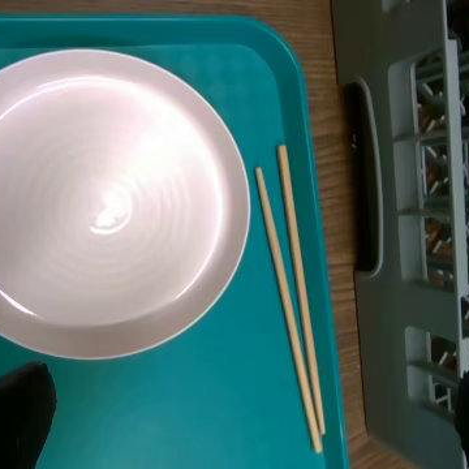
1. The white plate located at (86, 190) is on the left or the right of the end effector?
Left.
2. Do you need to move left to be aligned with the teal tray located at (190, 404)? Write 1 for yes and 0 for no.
1
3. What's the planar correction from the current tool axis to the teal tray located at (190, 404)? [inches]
1.9 in left / 6.8 in down.
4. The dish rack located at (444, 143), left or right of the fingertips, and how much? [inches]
4.7 in right.
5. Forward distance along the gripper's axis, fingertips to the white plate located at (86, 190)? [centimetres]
About 17.8 cm.
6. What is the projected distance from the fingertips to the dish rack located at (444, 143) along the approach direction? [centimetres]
About 19.3 cm.
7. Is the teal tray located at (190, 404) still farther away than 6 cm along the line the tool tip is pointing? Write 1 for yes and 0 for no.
1
